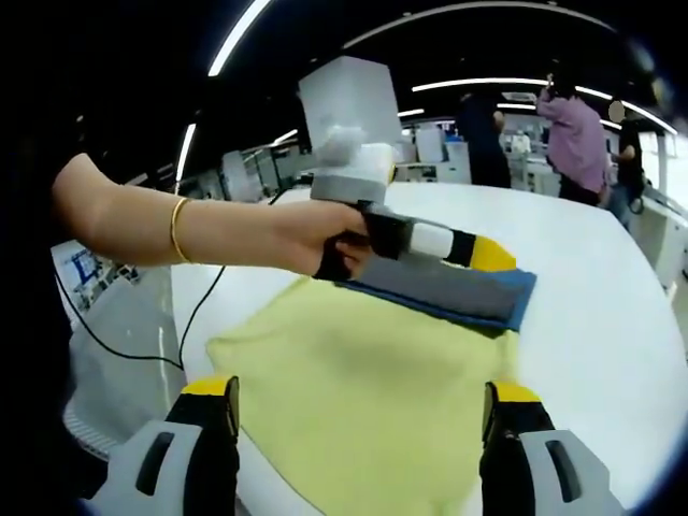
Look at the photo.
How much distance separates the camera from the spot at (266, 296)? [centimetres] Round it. Roughly 39 cm.
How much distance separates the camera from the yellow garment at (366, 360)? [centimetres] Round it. Roughly 23 cm.
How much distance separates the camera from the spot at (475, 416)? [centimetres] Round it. Roughly 15 cm.
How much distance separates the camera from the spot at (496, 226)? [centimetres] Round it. Roughly 47 cm.
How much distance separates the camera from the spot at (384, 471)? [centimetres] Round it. Roughly 13 cm.
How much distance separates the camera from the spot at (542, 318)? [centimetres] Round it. Roughly 21 cm.
